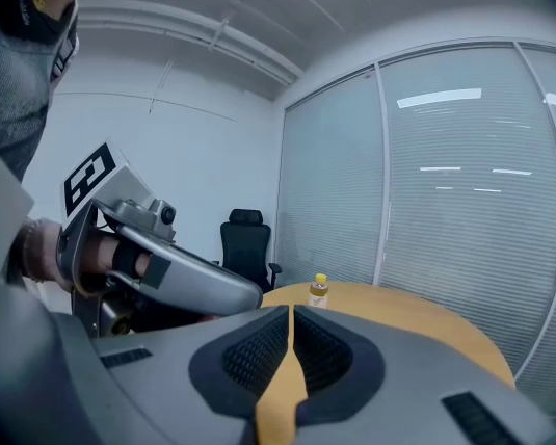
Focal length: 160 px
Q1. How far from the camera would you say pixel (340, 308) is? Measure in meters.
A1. 0.587 meters.

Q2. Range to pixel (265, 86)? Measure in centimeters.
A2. Looks like 173.3 centimeters.

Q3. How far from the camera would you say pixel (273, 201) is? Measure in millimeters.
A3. Somewhere near 1702 millimeters.

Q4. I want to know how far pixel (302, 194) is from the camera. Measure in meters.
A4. 1.400 meters.

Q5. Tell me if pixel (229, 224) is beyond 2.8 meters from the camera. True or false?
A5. False.

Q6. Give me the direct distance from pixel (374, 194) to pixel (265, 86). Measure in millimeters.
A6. Roughly 2000 millimeters.

